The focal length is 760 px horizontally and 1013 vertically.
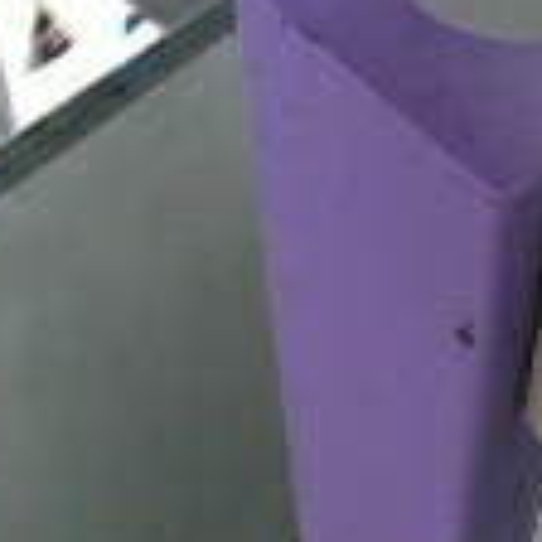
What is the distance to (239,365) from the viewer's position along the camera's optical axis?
437 millimetres

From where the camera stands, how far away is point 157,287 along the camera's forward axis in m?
0.42

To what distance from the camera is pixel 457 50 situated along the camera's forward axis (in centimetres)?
12.4

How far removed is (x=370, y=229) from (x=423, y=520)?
2.44 inches

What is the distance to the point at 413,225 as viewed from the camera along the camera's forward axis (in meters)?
0.12

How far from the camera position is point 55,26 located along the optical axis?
559 mm

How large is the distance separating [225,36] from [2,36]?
0.17 m

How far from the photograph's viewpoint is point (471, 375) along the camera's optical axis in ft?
0.43

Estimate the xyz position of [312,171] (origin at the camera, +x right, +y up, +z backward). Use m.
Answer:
(0.008, 0.013, -0.142)

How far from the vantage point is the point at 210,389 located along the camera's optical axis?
42.8 centimetres

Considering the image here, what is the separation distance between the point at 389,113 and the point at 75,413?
314 mm

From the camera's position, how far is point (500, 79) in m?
0.12

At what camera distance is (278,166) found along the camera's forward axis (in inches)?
5.96

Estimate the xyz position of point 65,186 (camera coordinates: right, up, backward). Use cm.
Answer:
(-10.2, 3.0, -40.7)

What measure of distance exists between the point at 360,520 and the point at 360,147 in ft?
0.30

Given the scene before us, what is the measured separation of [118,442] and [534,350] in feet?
1.00

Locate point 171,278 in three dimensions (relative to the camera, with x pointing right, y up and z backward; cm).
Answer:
(-5.2, -0.4, -42.5)
